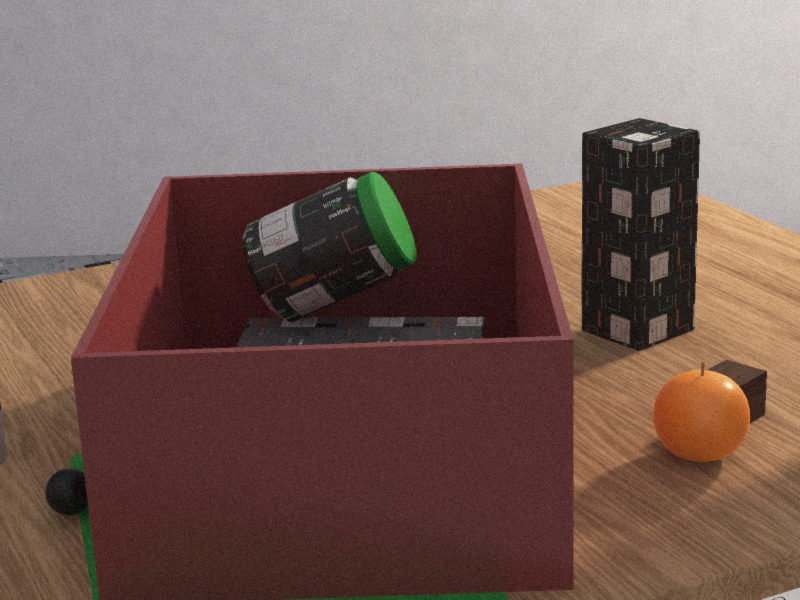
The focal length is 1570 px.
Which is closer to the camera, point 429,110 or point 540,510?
point 540,510

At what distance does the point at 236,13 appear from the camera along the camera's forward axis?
3.698 metres

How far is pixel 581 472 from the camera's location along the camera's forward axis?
3.767ft

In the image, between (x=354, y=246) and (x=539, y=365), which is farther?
(x=354, y=246)

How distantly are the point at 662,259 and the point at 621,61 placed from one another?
8.030 feet

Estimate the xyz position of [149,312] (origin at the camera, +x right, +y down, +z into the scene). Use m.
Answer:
(-0.188, 0.009, 1.180)

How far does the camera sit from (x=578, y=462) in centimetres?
116.4

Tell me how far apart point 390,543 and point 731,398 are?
0.974 feet

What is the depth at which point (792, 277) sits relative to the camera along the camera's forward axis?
152.5 centimetres

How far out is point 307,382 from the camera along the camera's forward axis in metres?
0.943

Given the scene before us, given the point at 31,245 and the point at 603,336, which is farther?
the point at 31,245

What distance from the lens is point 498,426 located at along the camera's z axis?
95.3 cm

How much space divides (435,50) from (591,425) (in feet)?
8.501

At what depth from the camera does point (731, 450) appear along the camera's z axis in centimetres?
113.9

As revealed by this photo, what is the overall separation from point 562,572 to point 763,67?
2.927m

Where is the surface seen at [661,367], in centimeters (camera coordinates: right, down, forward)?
(22.1, 5.7, 132.7)

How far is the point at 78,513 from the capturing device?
111.7cm
